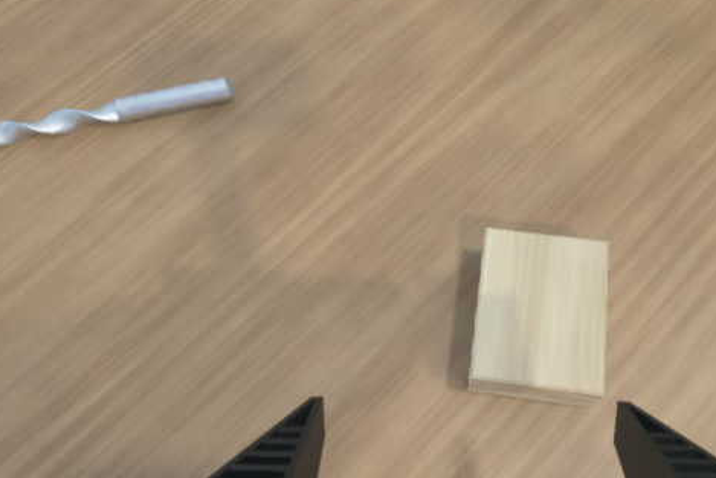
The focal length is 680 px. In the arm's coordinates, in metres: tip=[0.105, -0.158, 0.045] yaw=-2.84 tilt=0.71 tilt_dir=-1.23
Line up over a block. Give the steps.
Block: pixel (541, 318)
Where the gripper would land if lowered vertically: (459, 454)
Offset right in the picture ≈ 0.028 m
Offset up in the picture ≈ 0.042 m
Picture right, in the arm's axes = (cos(yaw), sin(yaw)) = (cos(-2.84), sin(-2.84)) = (-0.955, -0.297)
Picture up, in the arm's axes = (-sin(yaw), cos(yaw)) = (0.297, -0.955)
Move = offset right * picture right + offset up * picture up = 0.028 * (-0.955, -0.297) + 0.042 * (0.297, -0.955) = (-0.014, -0.048) m
Target = tip + move = (0.105, -0.158) + (-0.014, -0.048) = (0.091, -0.206) m
Distance to move = sqrt((-0.014)^2 + (-0.048)^2) = 0.050 m
Lined up already (within 0.02 m)? 0.050 >= 0.02, so no
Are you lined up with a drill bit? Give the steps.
Drill bit: pixel (112, 112)
Where the gripper would land if lowered vertically: (459, 454)
Offset right in the picture ≈ -0.150 m
Offset up in the picture ≈ 0.138 m
Picture right, in the arm's axes = (cos(yaw), sin(yaw)) = (cos(-2.84), sin(-2.84)) = (-0.955, -0.297)
Picture up, in the arm's axes = (-sin(yaw), cos(yaw)) = (0.297, -0.955)
Move = offset right * picture right + offset up * picture up = -0.150 * (-0.955, -0.297) + 0.138 * (0.297, -0.955) = (0.184, -0.087) m
Target = tip + move = (0.105, -0.158) + (0.184, -0.087) = (0.289, -0.245) m
Distance to move = sqrt(0.184^2 + (-0.087)^2) = 0.204 m
Lined up (within 0.02 m)? 0.204 >= 0.02, so no
